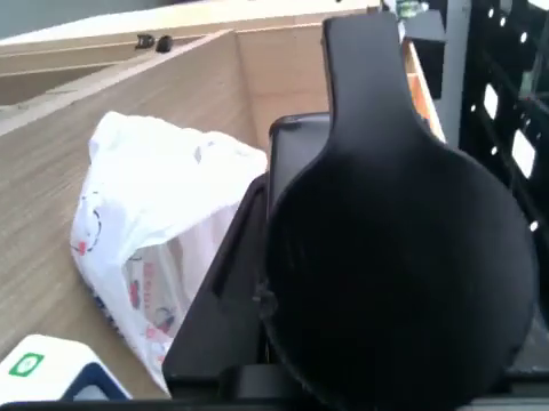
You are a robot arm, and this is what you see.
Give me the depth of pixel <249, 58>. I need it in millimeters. 727 millimeters from the camera.
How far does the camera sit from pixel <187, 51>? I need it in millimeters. Its depth is about 546 millimeters.
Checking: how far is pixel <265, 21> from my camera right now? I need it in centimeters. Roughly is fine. 69 centimeters.
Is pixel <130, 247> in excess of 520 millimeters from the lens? no
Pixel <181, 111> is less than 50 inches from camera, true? yes
